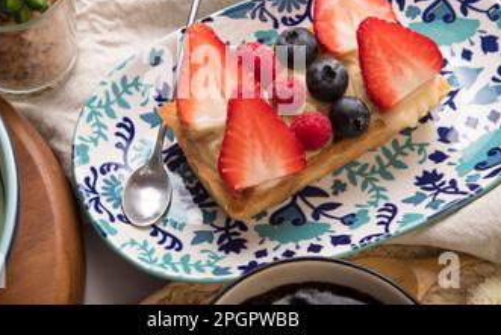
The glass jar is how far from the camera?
57.3 centimeters

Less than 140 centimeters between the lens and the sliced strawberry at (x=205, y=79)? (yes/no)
yes

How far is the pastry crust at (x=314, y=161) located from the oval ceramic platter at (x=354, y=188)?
2.2 centimeters

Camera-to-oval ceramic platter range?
57.7 centimeters

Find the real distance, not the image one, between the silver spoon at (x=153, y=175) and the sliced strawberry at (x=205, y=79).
4.3 centimeters

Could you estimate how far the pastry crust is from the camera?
56.9 centimeters

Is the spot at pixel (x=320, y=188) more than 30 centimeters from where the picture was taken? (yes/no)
yes

